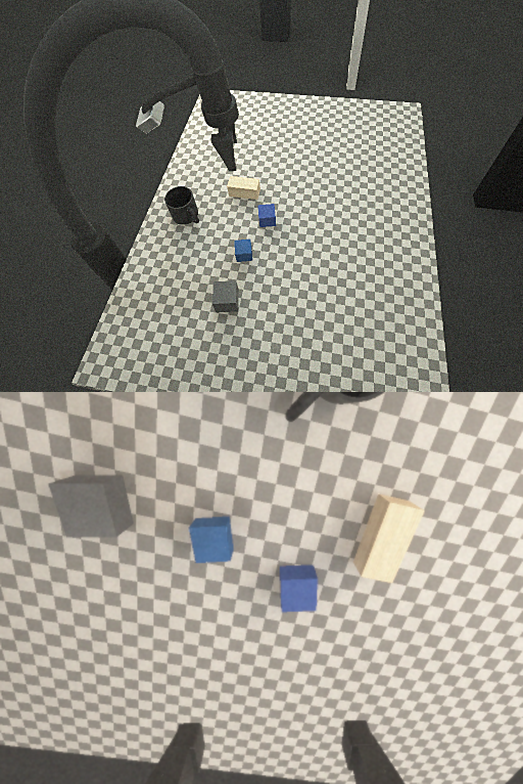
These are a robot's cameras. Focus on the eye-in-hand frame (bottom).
[request] What left-right shift would put the TCP in line with the block near 299,588? Answer in a sentence.
[reply] I need to move sideways to line up with the block near 299,588, and the move is 3.3 centimeters right.
[request] If the gripper moves 18 centimeters in the direction it points, is it still short of the block near 299,588, or not?
[reply] Yes
